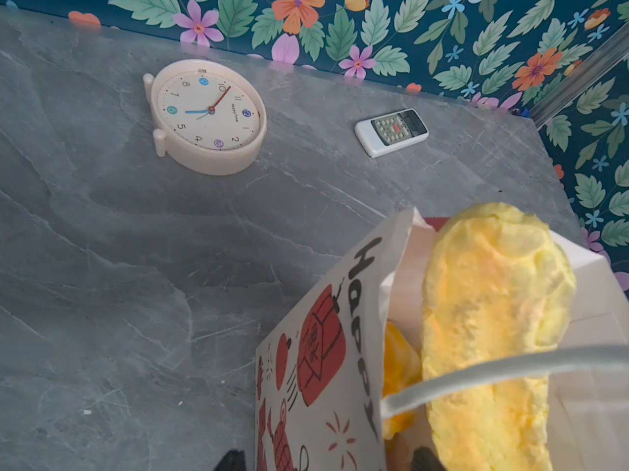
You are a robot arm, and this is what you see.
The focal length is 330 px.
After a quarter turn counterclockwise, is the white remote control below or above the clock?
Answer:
Above
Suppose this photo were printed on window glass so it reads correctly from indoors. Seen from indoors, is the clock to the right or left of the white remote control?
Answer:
Left
